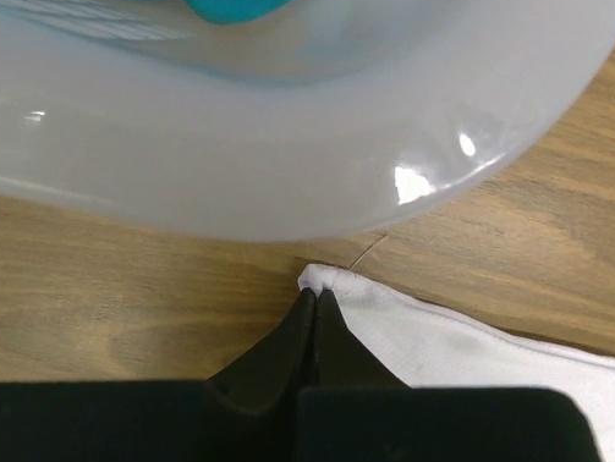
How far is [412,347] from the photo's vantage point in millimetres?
158

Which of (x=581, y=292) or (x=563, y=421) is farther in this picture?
(x=581, y=292)

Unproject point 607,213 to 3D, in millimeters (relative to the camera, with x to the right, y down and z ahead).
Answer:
(107, -6, 163)

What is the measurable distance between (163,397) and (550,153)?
0.16 m

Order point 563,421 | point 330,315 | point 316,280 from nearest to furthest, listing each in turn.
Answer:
point 563,421 → point 330,315 → point 316,280

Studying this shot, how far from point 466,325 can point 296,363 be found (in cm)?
9.1

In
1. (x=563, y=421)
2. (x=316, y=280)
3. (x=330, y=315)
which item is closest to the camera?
(x=563, y=421)

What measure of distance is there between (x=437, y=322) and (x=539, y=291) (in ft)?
0.13

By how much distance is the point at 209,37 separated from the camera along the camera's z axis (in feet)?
0.42

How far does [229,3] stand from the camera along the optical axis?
106 mm

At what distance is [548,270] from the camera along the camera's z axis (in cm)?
16.3

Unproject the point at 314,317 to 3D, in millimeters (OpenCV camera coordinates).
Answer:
(2, 22, 122)

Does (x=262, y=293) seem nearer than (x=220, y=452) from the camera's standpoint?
No

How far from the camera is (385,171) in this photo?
0.04 metres

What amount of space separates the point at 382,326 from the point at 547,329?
63mm

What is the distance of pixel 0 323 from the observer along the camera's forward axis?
0.466 feet

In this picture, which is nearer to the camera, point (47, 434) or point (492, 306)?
point (47, 434)

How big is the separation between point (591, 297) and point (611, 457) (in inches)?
2.69

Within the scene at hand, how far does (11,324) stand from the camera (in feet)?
0.47

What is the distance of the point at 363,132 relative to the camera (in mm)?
42

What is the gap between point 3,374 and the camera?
0.14 meters

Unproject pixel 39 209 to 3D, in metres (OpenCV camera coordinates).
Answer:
(-0.075, -0.006, 0.139)

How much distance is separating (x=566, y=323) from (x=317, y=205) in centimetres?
16.0
